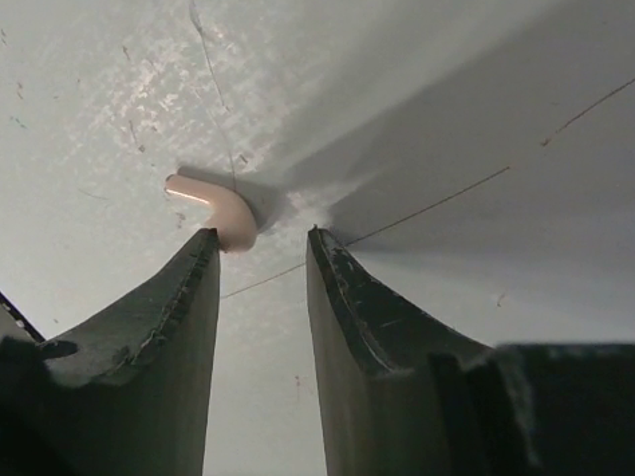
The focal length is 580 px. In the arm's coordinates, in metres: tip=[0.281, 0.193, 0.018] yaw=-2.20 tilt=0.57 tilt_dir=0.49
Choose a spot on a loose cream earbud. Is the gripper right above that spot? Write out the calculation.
Loose cream earbud: pixel (217, 209)
Spot straight below the gripper: (279, 218)
Offset right in the image ≈ -0.020 m
Offset up in the image ≈ -0.003 m
Image right, in the arm's axes = (cos(yaw), sin(yaw)) = (cos(-2.20), sin(-2.20)) = (-0.589, -0.808)
Image up, in the arm's axes = (-sin(yaw), cos(yaw)) = (0.808, -0.589)
Move = offset right * image right + offset up * image up = -0.020 * (-0.589, -0.808) + (-0.003) * (0.808, -0.589) = (0.009, 0.018) m
Target = tip + move = (0.281, 0.193) + (0.009, 0.018) = (0.290, 0.211) m
Distance to move = sqrt(0.009^2 + 0.018^2) = 0.02012 m
Lined up (within 0.02 m)? 0.02012 >= 0.02, so no
